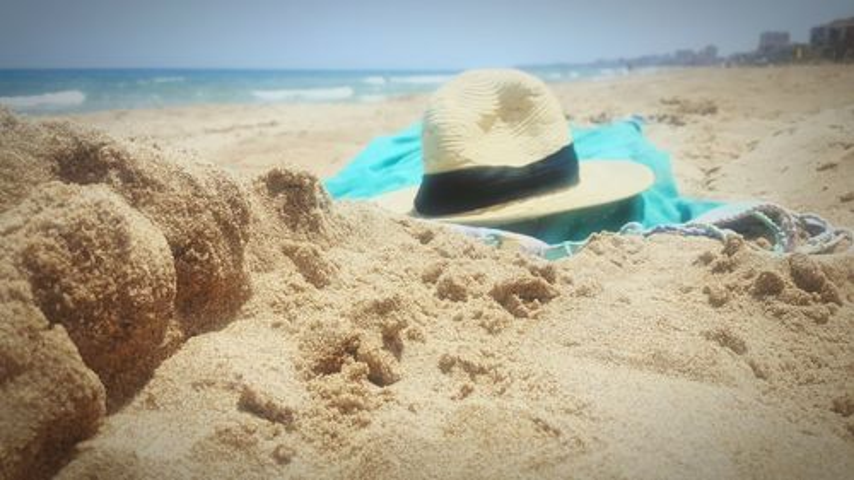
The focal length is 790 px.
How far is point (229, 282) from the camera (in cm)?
57.4
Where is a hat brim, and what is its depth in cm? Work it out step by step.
Pixel: (550, 202)
Opposite edges: (380, 205), (653, 181)
Size in pixels = sqrt((653 - 380)^2 + (205 - 181)^2) = 274 px
Real size: about 34.2 cm
Depth = focal length * real size / size in pixels = 790 * 34.2 / 274 = 98.6 cm
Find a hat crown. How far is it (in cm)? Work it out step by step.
Pixel: (492, 122)
Opposite edges: (422, 134), (562, 111)
Size in pixels = sqrt((562 - 422)^2 + (134 - 111)^2) = 142 px
Real size: about 17.6 cm
Depth = focal length * real size / size in pixels = 790 * 17.6 / 142 = 97.9 cm
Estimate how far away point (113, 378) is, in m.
0.507
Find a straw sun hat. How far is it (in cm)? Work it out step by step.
Pixel: (506, 156)
Opposite edges: (424, 146), (653, 176)
Size in pixels = sqrt((653 - 424)^2 + (176 - 146)^2) = 231 px
Real size: about 28.3 cm
Depth = focal length * real size / size in pixels = 790 * 28.3 / 231 = 96.8 cm
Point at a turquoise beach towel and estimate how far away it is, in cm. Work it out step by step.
Pixel: (591, 144)
Opposite edges: (328, 178), (718, 202)
Size in pixels = sqrt((718 - 328)^2 + (202 - 178)^2) = 391 px
Real size: about 63.0 cm
Depth = focal length * real size / size in pixels = 790 * 63.0 / 391 = 127.3 cm
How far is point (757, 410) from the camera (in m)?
0.530
